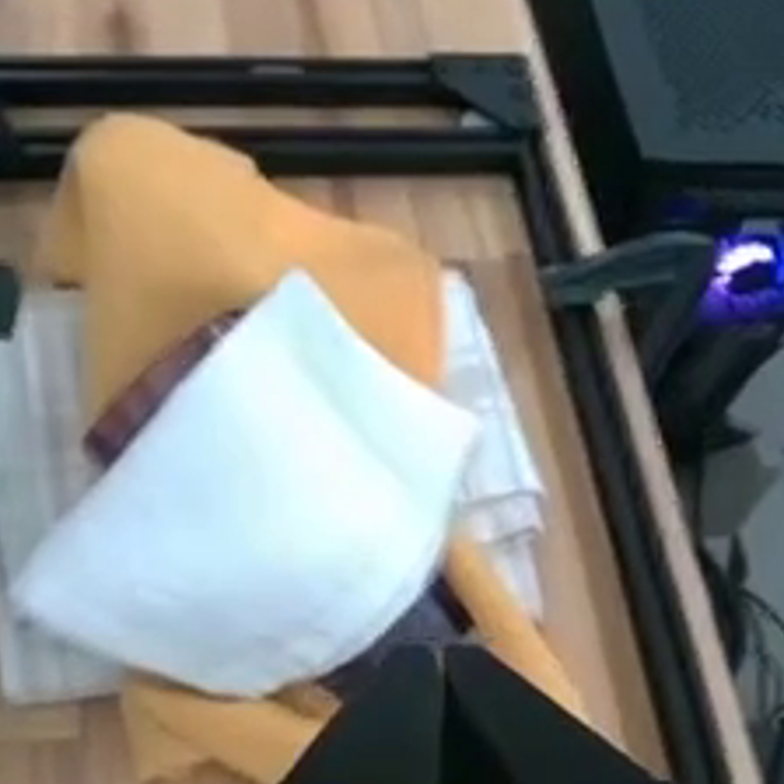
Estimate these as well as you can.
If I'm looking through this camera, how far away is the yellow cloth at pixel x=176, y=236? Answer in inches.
About 20.4in from the camera.
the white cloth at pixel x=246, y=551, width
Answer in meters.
Maybe 0.114m.
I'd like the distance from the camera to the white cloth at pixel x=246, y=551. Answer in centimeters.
41.8cm from the camera.
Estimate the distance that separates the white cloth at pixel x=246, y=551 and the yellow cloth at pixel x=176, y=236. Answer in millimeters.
Just about 175mm.
